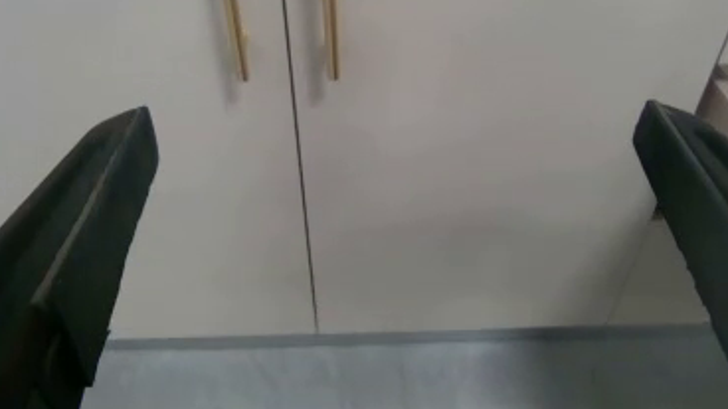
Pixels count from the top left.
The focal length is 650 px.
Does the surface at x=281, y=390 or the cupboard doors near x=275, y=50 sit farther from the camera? the surface at x=281, y=390
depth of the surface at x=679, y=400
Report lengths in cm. around 93.3 cm
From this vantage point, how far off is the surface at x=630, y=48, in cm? around 58.4 cm
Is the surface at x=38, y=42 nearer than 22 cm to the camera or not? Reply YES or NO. NO
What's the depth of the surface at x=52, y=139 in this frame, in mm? around 608 mm
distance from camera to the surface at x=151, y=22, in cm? around 52.9 cm
